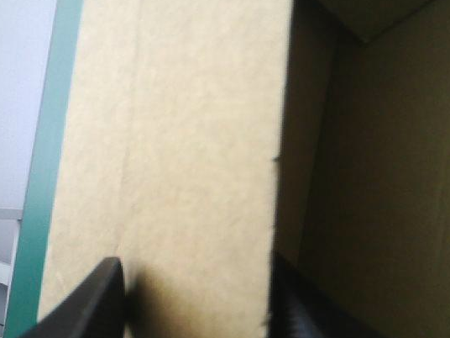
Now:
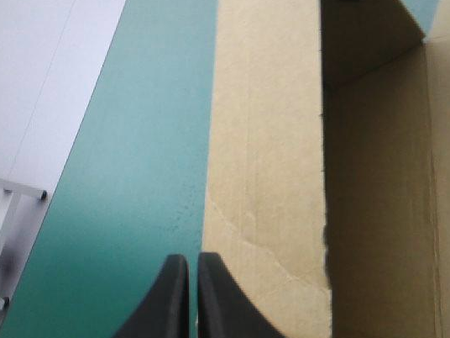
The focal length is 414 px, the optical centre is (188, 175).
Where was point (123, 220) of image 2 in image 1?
hidden
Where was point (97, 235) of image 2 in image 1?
hidden
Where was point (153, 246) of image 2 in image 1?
hidden
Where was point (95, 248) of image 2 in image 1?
hidden
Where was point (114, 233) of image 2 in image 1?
hidden
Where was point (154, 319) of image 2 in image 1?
on the gripper
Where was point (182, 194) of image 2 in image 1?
hidden
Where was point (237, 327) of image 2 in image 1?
on the gripper
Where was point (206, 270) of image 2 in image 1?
on the gripper
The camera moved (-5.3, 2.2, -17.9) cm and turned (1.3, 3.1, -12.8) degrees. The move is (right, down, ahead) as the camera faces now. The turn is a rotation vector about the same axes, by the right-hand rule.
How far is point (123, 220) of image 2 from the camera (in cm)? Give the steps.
In image 1: hidden, so can't triangulate
Depth by eye ≈ 59.5 cm
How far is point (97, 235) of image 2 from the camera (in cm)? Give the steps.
In image 1: hidden, so can't triangulate
Depth by eye ≈ 61.7 cm
